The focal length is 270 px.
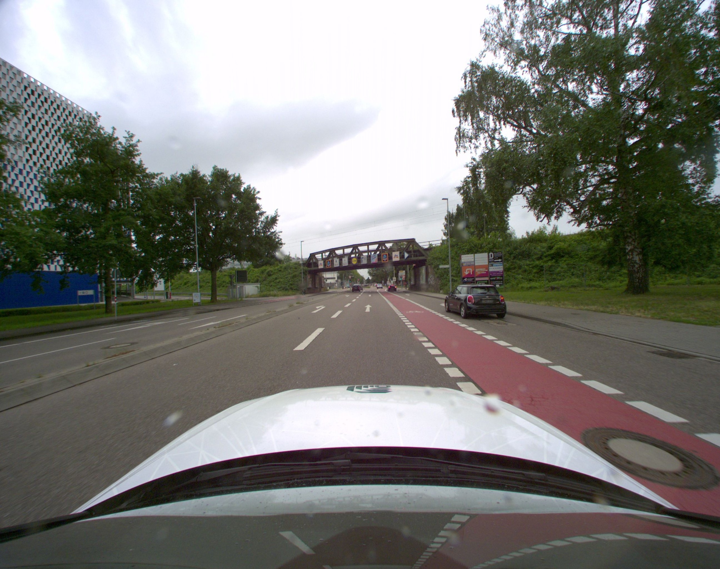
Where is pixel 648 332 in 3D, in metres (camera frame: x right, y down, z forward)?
(7.26, 1.27, 6.91)

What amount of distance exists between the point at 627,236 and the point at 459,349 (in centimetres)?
1478

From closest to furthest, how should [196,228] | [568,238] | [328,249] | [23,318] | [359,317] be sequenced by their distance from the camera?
[359,317] < [23,318] < [196,228] < [568,238] < [328,249]

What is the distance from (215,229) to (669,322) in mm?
33240

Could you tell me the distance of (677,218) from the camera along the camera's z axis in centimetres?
1081

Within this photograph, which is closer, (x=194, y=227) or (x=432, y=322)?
(x=432, y=322)

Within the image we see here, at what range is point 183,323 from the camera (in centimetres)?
1294

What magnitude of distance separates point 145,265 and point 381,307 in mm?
24789

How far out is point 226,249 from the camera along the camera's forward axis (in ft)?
100

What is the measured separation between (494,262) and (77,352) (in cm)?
2733

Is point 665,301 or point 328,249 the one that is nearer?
point 665,301

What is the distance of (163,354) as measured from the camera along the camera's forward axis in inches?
240

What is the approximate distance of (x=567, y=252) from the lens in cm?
2741

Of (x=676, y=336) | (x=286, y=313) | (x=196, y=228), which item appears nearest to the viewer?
(x=676, y=336)

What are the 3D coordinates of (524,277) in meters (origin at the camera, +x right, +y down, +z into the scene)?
(16.44, -0.58, 27.79)

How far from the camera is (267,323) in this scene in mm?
10997

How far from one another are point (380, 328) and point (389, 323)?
1.24 m

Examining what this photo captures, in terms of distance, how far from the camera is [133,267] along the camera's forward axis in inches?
981

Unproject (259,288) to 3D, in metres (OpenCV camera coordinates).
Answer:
(-19.77, 1.05, 50.44)

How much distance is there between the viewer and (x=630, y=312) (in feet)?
31.5

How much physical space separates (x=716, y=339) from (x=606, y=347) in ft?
7.80

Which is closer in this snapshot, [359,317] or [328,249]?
[359,317]

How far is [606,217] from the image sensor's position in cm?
1464
